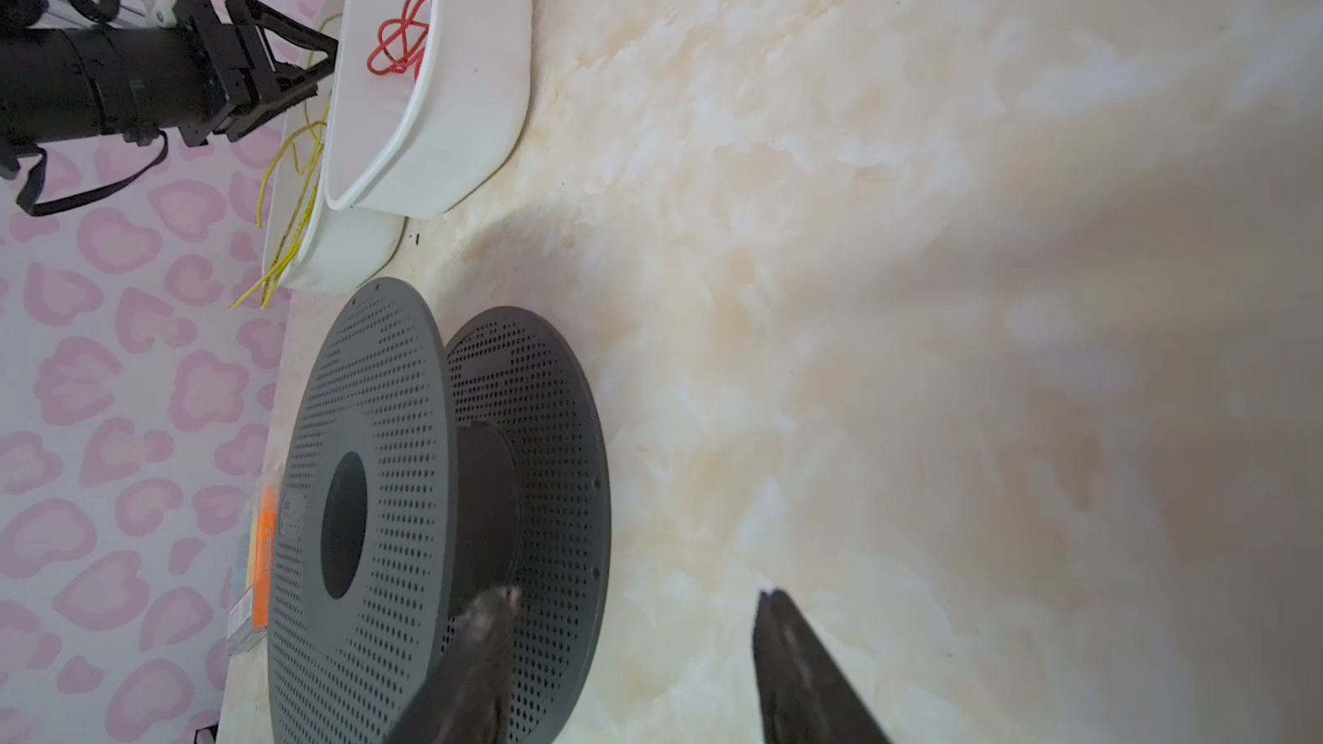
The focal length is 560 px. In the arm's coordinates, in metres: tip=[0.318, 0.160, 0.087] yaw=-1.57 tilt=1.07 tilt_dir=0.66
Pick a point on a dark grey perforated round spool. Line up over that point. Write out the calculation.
Dark grey perforated round spool: pixel (520, 388)
Where the gripper would land: (848, 577)
Offset right in the image ≈ -0.154 m
Offset up in the image ≈ 0.064 m
Image right, in the arm's axes = (cos(yaw), sin(yaw)) = (cos(-1.57), sin(-1.57)) = (0.001, -1.000)
Image up, in the arm's axes = (-sin(yaw), cos(yaw)) = (1.000, 0.001)
Move = offset right · image right + offset up · image up = -0.154 · (0.001, -1.000) + 0.064 · (1.000, 0.001) = (0.064, 0.154) m
Goal = tip + move = (0.318, 0.160) + (0.064, 0.154) = (0.382, 0.314) m
Distance to move = √(0.064² + 0.154²) = 0.167 m
Lined up before the move (within 0.02 m)? 0.167 ≥ 0.02, so no
